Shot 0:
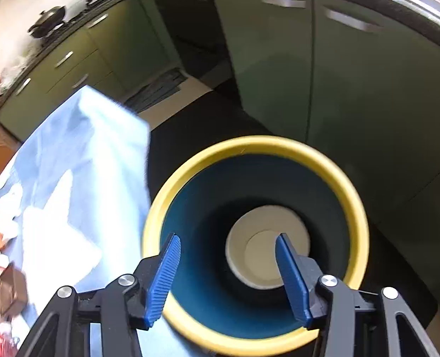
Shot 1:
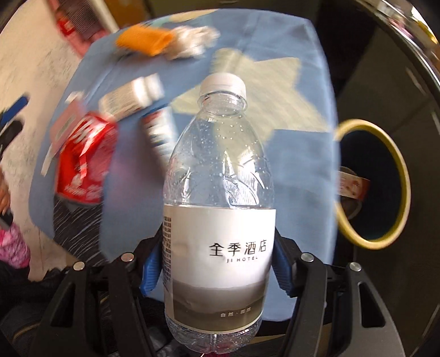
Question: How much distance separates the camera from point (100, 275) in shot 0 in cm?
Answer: 17 centimeters

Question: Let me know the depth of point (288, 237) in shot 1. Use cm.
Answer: 15 centimeters

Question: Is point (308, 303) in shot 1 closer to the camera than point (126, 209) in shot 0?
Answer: Yes

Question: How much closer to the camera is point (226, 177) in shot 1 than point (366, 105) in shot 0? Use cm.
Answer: 33 centimeters

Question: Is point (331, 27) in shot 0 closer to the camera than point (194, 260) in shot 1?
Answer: No

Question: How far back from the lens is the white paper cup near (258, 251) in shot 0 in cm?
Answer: 33 centimeters

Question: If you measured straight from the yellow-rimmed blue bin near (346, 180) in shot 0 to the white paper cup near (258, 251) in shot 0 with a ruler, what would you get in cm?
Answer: 19 centimeters

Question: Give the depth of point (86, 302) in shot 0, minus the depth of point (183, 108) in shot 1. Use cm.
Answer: -14 centimeters

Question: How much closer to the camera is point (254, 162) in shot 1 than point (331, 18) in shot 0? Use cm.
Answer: 23 centimeters

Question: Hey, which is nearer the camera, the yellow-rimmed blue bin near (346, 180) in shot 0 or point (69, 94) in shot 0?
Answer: The yellow-rimmed blue bin near (346, 180) in shot 0

